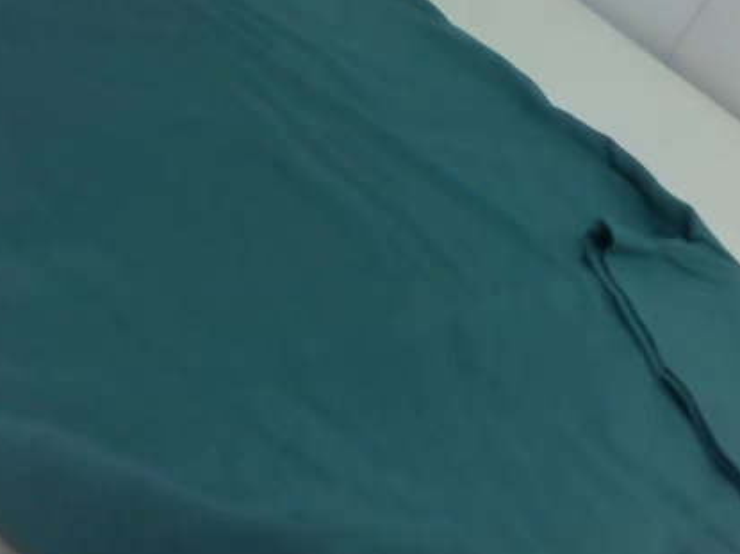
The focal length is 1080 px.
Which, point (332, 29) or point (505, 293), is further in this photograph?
point (332, 29)

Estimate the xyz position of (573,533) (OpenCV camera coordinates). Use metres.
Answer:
(0.061, 0.078, 0.338)

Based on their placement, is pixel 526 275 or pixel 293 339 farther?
pixel 526 275

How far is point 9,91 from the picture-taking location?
0.396m

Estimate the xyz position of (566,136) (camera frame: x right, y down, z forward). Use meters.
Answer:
(0.119, -0.086, 0.669)

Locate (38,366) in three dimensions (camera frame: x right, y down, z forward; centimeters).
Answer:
(-8.6, 2.3, 27.7)

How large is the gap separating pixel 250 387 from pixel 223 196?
11.3 cm

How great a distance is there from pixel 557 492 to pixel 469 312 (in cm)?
9.4

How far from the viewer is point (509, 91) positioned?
0.700 m

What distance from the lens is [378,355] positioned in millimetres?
366

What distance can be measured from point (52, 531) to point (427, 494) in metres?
0.115

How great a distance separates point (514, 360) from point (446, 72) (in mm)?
316

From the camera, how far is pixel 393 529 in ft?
0.963

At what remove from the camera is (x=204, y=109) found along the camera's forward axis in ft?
1.528

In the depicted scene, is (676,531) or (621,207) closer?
(676,531)

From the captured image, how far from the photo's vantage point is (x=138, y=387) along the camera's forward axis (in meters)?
0.289

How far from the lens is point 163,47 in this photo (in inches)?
19.71

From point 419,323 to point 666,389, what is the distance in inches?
4.67

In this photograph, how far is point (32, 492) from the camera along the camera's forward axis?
9.49 inches

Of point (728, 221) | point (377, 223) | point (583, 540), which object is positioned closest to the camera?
point (583, 540)

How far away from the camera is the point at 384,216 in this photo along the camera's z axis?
463mm

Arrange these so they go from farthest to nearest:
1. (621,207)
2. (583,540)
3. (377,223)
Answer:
(621,207)
(377,223)
(583,540)

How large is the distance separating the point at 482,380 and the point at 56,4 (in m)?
0.262
